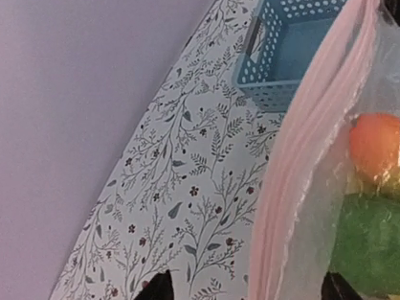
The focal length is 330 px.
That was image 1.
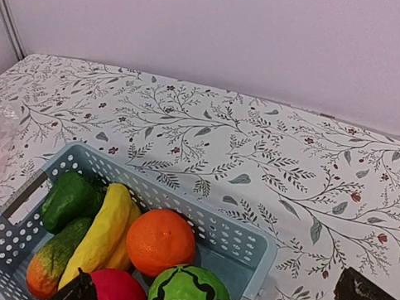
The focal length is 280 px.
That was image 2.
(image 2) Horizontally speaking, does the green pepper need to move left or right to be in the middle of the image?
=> Right.
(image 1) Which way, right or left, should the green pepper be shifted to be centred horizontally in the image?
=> Left.
